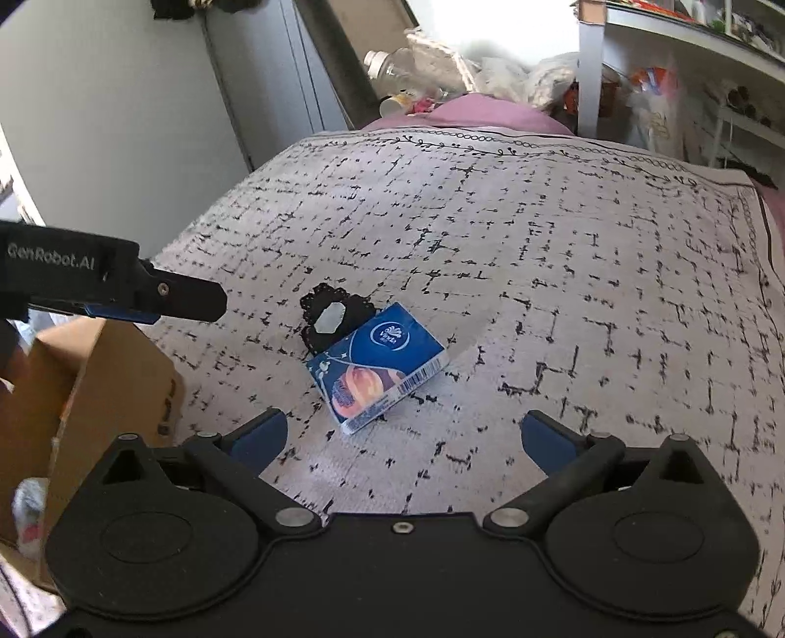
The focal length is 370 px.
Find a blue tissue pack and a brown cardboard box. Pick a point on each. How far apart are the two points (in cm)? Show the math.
Blue tissue pack: pixel (391, 355), depth ~ 20.5 cm
Brown cardboard box: pixel (99, 382), depth ~ 16.9 cm
Gap across the image ~ 18.6 cm
Depth gap = 20.5 - 16.9 = 3.6 cm
Straight-line distance = sqrt(gap across the image**2 + depth gap**2) = sqrt(18.6**2 + 3.6**2) = 18.9 cm
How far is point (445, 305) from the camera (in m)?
0.258
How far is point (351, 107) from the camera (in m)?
0.680
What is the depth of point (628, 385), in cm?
18.7
